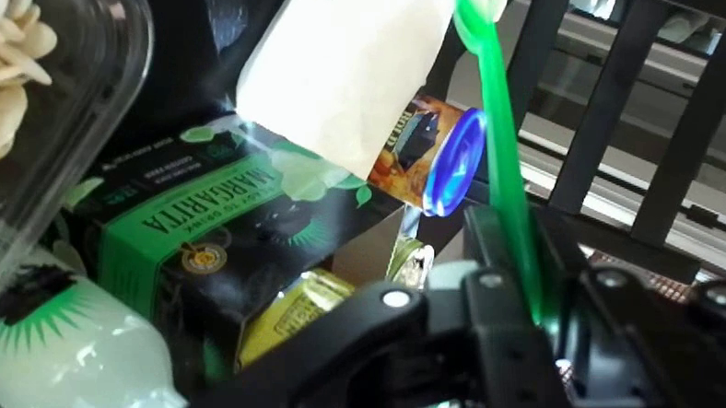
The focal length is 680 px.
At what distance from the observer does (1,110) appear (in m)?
0.179

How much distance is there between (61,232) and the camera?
0.914 ft

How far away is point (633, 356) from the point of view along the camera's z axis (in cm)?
10.1

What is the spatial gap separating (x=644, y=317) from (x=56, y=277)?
17.4 cm

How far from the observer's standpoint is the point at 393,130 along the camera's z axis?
0.492 meters

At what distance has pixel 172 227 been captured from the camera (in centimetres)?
26.6

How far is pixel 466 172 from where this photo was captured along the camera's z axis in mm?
538

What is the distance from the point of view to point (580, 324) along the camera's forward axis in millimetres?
128

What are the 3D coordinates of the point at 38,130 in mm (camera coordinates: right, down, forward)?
(-91, -21, 193)

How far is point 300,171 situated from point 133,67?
128mm

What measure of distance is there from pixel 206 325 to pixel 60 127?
8.7cm

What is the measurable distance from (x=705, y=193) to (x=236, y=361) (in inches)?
93.16

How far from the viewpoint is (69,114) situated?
194 mm

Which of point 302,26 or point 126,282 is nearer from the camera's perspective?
point 126,282

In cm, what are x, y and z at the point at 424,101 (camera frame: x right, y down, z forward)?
(4.6, -7.7, 50.0)

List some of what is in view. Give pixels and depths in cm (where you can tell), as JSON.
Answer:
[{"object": "clear lunchbox", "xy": [99, 47]}, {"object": "green spoon", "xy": [503, 147], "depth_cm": 17.0}, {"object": "bottle", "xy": [68, 369], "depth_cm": 19.3}]

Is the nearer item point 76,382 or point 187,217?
point 76,382

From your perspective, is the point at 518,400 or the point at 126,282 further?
the point at 126,282
